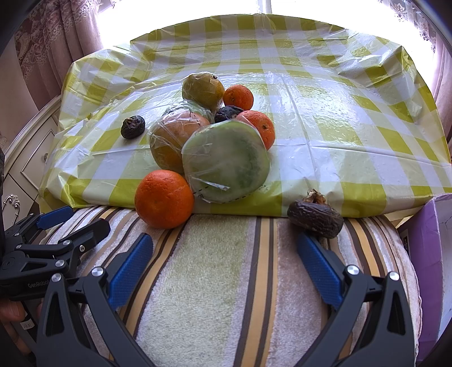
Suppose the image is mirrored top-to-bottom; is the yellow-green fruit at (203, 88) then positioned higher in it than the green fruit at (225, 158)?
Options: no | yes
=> no
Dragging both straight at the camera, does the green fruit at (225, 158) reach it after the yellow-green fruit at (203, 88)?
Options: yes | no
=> no
